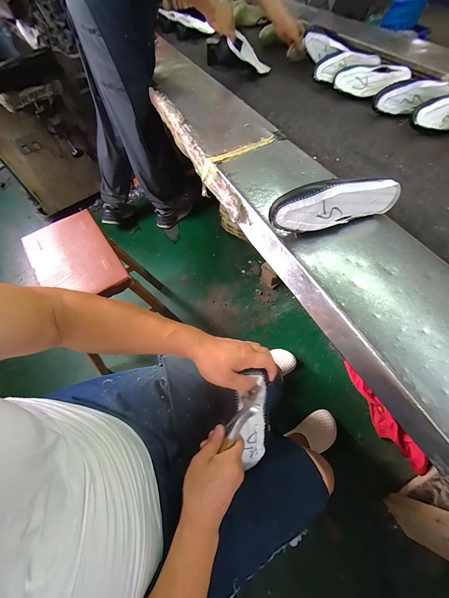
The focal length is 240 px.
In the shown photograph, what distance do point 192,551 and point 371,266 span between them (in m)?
0.483

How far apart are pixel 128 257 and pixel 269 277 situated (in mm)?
655

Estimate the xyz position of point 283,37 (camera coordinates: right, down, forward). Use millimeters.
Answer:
(254, -1131, 1019)

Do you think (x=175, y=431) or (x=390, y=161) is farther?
(x=390, y=161)

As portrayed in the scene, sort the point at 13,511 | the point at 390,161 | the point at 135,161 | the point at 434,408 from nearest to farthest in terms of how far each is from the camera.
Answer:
1. the point at 13,511
2. the point at 434,408
3. the point at 390,161
4. the point at 135,161

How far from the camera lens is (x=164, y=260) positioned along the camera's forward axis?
1.344 metres

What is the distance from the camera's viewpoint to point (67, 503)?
0.234 metres

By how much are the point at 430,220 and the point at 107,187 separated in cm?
140.9

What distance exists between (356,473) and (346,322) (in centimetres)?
78.4

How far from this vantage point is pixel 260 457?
0.419 m

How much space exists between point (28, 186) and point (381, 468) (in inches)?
84.61

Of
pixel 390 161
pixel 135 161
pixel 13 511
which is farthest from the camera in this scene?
pixel 135 161

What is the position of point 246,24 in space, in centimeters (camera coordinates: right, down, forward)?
(13.0, -159.7, 137.4)

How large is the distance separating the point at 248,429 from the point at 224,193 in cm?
50.4

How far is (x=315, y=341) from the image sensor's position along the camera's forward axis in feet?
3.472

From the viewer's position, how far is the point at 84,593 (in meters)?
0.208

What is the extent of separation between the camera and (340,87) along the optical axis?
82.5 cm

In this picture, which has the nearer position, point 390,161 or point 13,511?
point 13,511

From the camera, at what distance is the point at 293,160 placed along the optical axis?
59.0 cm

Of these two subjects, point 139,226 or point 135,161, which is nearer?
point 135,161

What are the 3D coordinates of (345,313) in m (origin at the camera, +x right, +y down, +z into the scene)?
(0.191, 0.022, 0.373)

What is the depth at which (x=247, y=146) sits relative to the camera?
633mm

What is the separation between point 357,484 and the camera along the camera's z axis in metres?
0.807
